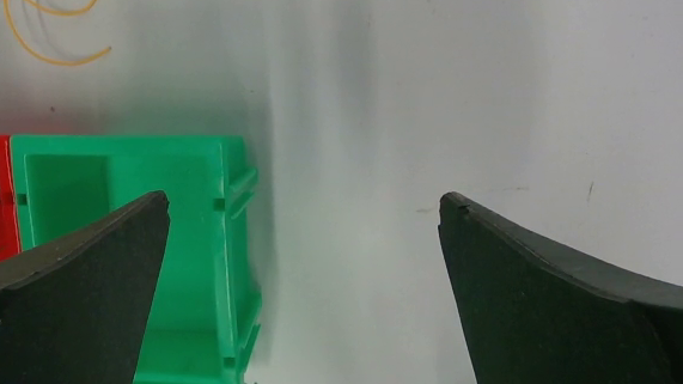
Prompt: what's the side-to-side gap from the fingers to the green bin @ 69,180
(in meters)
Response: 0.144 m left.

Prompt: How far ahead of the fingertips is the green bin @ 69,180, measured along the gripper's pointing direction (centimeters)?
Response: 8.4 cm.

